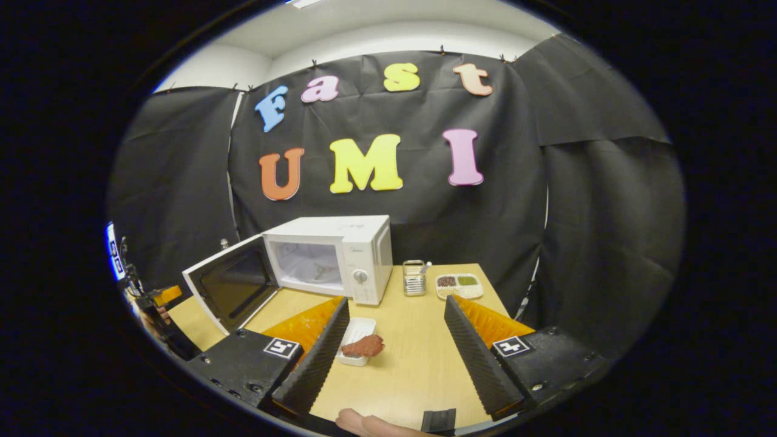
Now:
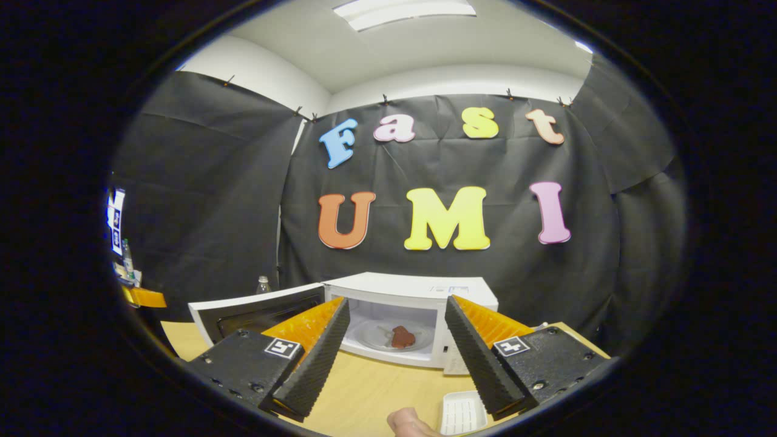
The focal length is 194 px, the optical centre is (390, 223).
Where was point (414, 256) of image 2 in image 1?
[339, 199]
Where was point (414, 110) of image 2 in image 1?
[340, 70]
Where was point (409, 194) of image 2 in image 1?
[332, 145]
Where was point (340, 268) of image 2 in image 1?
[282, 216]
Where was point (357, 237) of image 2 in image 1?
[292, 188]
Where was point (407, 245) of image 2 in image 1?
[332, 189]
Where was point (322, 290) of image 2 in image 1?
[261, 239]
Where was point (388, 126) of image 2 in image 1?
[314, 88]
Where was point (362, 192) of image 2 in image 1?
[293, 149]
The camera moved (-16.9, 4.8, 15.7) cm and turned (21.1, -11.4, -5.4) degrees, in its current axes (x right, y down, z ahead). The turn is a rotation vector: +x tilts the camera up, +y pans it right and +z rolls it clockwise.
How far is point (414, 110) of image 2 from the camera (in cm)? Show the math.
Same point in image 1: (340, 70)
Lens distortion: too large to triangulate
Estimated depth ≈ 98.9 cm
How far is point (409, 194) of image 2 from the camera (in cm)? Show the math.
Same point in image 1: (332, 145)
Lens distortion: too large to triangulate
Estimated depth ≈ 88.3 cm
